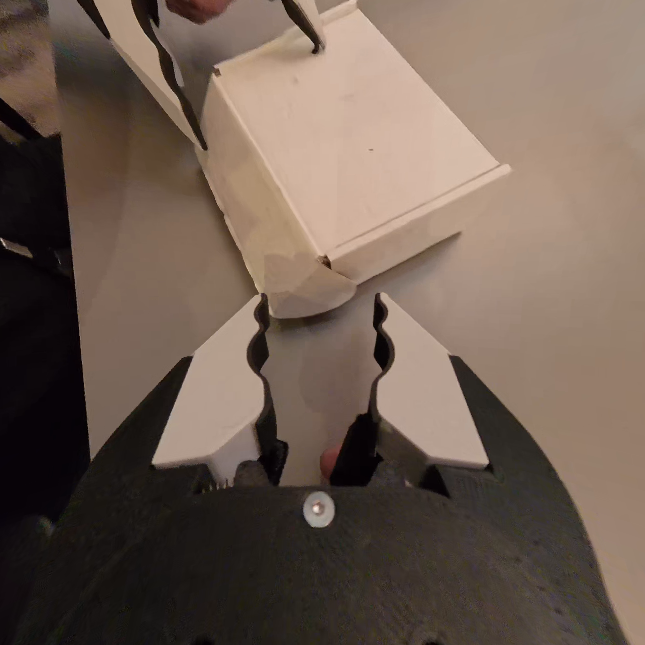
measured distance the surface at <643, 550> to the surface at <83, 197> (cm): 42.4
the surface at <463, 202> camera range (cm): 14.4
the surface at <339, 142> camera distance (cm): 15.0
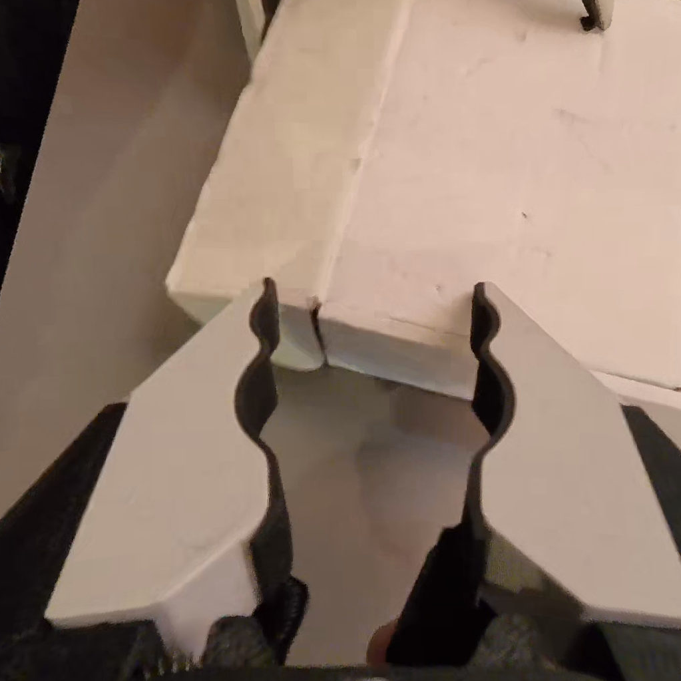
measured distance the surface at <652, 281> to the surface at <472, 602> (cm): 11.4
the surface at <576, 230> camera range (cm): 15.5
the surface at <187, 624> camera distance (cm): 6.5
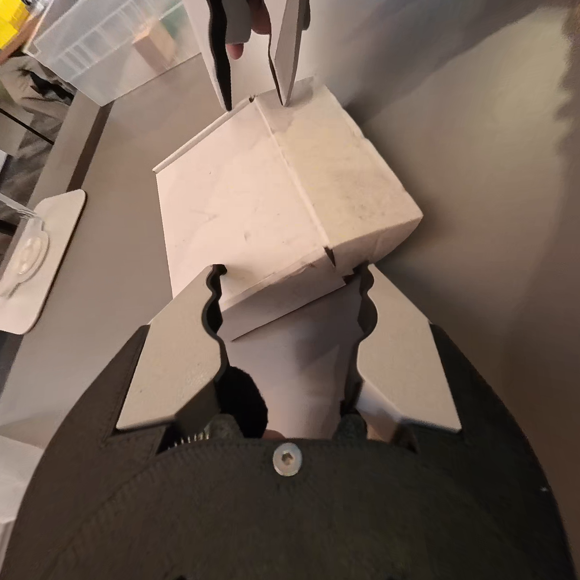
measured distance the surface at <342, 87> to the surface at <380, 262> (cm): 17.8
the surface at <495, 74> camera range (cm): 16.9
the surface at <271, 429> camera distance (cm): 16.1
